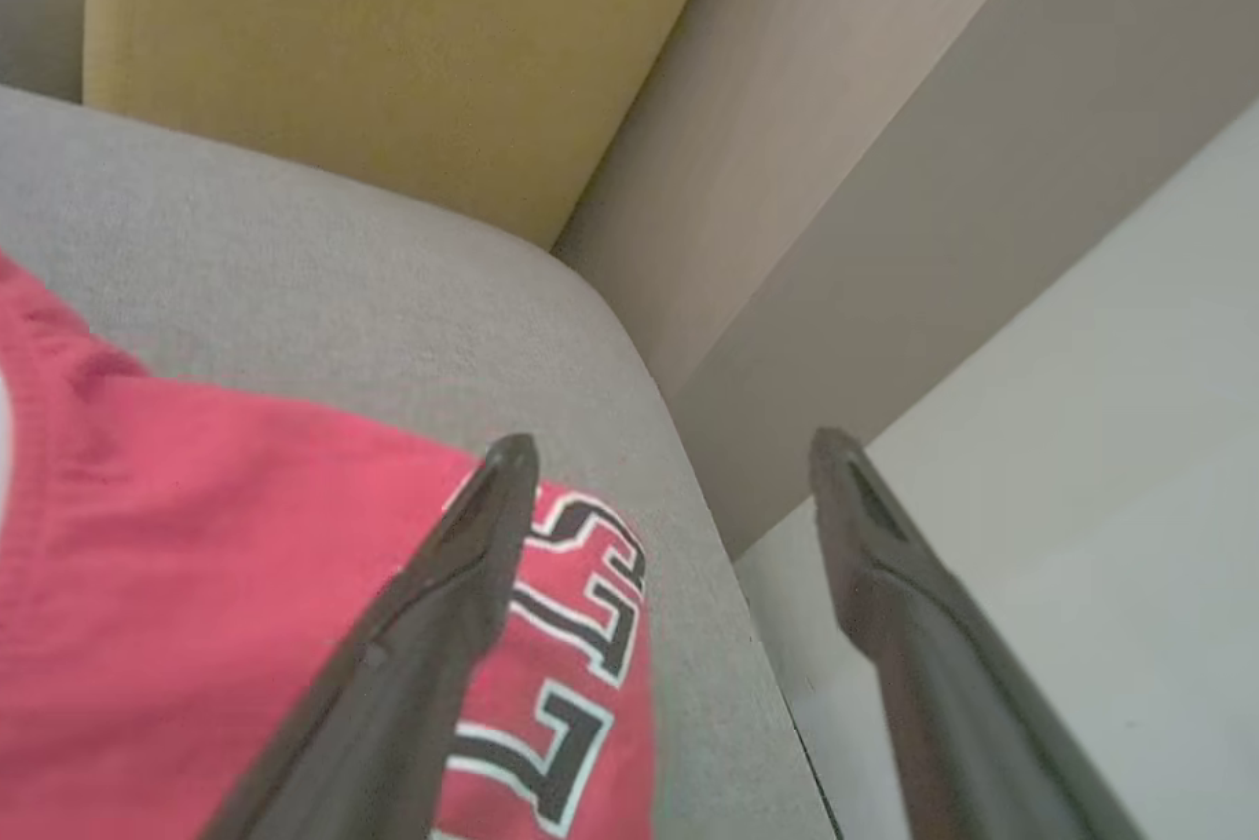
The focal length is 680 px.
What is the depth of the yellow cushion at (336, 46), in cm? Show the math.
Physical size ≈ 33.0 cm
Opposite edges: (85, 46), (659, 46)
Size in pixels = 659 - 85 = 574 px
Depth = focal length * physical size / size in pixels = 680 * 33.0 / 574 = 39.1 cm
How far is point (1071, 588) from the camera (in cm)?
44.9
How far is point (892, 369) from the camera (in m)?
0.506
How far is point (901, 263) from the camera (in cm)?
41.1
